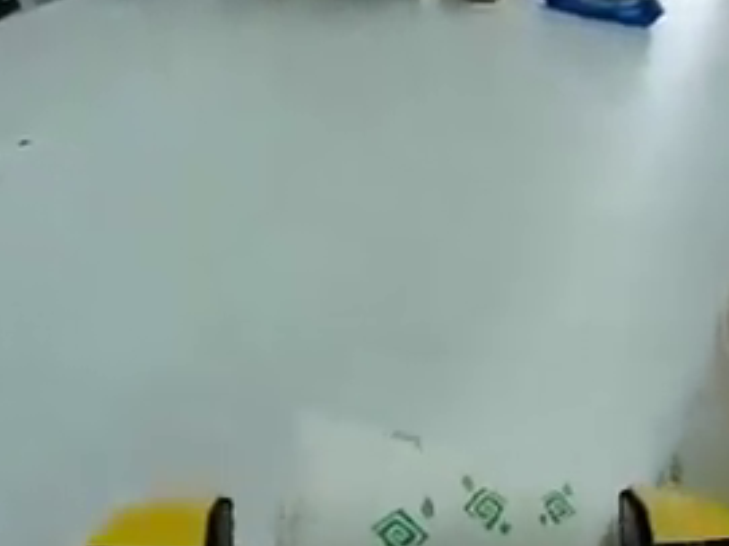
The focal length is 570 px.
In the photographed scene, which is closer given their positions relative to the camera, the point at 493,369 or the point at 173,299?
the point at 493,369

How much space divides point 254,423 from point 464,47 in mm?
481

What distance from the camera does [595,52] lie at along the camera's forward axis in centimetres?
56.8

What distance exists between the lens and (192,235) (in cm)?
31.0

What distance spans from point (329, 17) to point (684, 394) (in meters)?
0.61

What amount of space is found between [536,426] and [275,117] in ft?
1.03

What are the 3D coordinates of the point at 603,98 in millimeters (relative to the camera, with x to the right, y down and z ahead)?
(214, -157, 463)

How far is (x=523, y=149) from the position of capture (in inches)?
15.21

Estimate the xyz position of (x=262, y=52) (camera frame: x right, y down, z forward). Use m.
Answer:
(-0.110, -0.227, 0.557)

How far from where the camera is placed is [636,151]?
38.6 centimetres

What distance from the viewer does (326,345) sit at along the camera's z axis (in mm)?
248

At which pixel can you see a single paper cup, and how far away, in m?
(437, 541), 0.107 m

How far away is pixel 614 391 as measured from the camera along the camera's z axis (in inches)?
8.76

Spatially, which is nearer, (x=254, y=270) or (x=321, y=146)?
(x=254, y=270)

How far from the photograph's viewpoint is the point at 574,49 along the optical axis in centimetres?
57.4

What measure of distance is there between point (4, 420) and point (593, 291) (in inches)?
11.28

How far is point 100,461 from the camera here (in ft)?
0.66

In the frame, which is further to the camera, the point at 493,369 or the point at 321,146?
the point at 321,146
